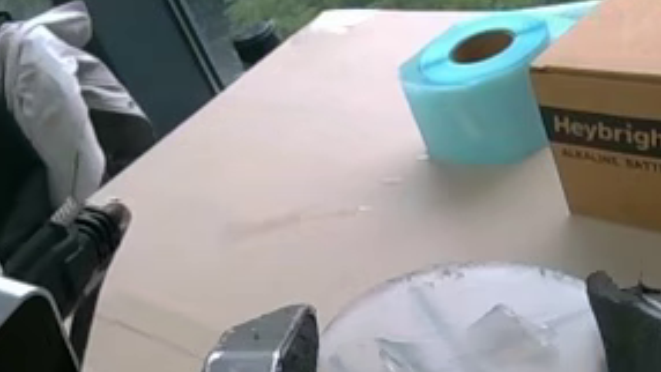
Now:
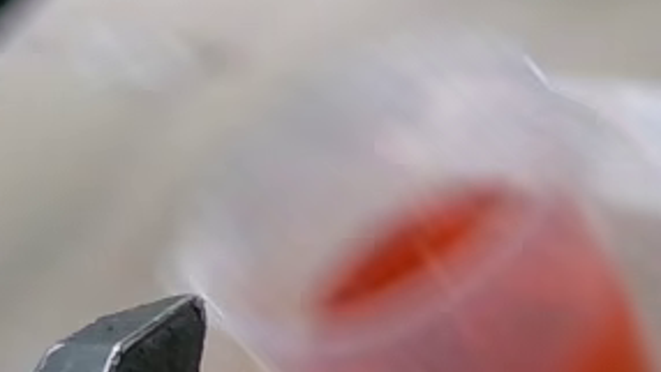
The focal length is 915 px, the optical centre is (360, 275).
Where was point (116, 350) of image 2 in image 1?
on the gripper
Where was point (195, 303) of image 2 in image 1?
on the gripper
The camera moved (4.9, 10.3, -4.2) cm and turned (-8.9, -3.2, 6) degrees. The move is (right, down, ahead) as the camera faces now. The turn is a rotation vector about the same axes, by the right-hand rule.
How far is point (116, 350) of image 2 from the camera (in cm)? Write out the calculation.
Match in image 1: it moves with the camera, so can't triangulate
Depth ≈ 7.8 cm
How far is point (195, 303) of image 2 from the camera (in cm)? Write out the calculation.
Match in image 1: it moves with the camera, so can't triangulate
Depth ≈ 10.4 cm
